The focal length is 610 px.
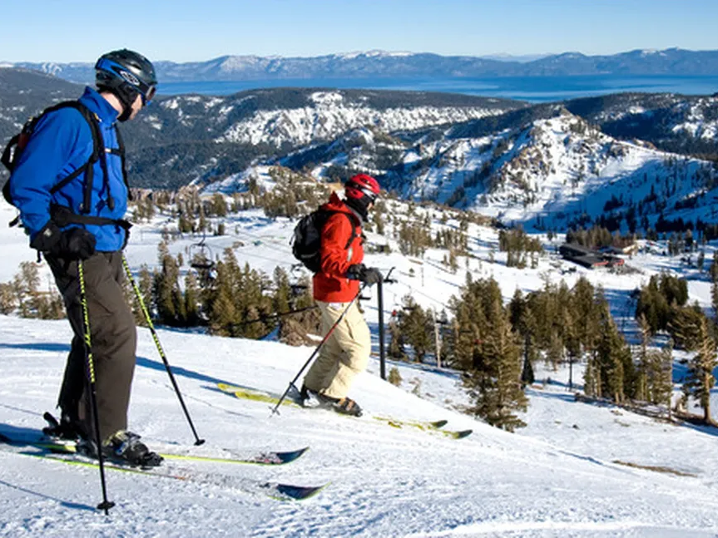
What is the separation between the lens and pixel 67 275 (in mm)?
4663

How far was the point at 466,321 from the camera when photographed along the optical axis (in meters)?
60.6

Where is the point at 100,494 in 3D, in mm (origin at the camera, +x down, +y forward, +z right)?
(1669, 4597, -1909)

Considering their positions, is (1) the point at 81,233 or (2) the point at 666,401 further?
(2) the point at 666,401

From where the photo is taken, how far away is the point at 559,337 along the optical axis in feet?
226

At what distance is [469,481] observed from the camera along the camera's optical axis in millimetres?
5902

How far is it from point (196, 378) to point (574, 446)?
24903 mm

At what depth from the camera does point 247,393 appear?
367 inches

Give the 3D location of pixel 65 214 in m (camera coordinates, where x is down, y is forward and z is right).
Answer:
(-0.39, 4.45, -2.09)

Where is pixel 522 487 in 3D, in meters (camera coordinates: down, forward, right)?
(2.12, 5.86, 1.59)

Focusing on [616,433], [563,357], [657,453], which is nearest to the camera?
[657,453]

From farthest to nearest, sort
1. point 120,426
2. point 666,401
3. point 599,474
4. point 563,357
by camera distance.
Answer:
point 563,357, point 666,401, point 599,474, point 120,426

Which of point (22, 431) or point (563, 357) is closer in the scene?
point (22, 431)

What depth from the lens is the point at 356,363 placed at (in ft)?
26.1

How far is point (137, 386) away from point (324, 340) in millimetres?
2991

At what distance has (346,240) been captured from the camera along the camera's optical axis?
739cm

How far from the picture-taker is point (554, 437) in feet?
108

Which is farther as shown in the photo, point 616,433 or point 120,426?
point 616,433

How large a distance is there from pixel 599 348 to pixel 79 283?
56.0 meters

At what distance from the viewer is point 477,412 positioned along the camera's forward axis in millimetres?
29087

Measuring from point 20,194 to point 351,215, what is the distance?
393 cm

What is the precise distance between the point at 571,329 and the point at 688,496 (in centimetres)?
6093

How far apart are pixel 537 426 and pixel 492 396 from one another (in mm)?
8967
